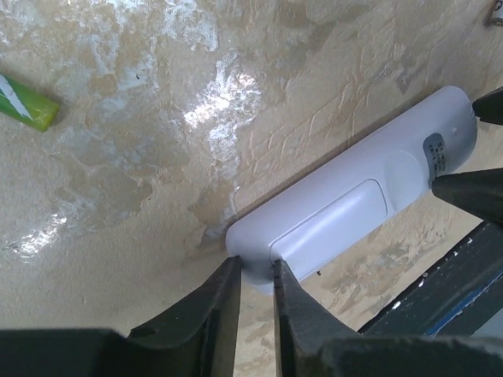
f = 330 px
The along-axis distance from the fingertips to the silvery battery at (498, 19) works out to 4 inches.
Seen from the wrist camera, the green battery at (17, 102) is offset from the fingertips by 3 inches left.
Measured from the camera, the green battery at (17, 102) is 4 inches away.
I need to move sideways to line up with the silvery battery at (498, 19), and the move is 5 inches right.
